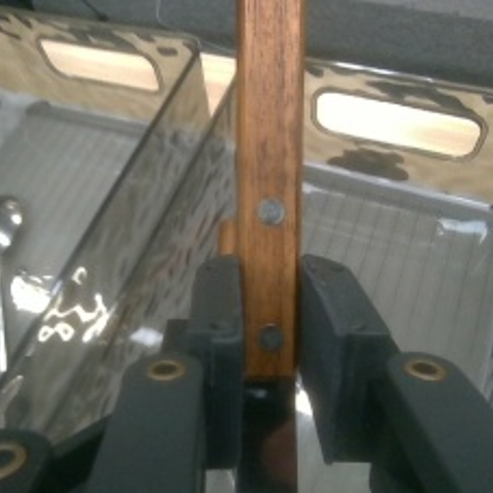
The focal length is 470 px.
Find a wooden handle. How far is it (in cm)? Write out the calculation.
Position in the image: (270, 148)
Edges: (239, 188), (300, 188)
Size in pixels = 300 - 239 = 61 px
True size ≈ 1.1 cm
Distance from the camera = focal length × true size / size in pixels = 470 × 1.1 / 61 = 8.5 cm
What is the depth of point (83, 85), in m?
0.315
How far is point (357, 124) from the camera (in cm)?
25.3
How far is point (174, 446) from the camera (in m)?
0.054
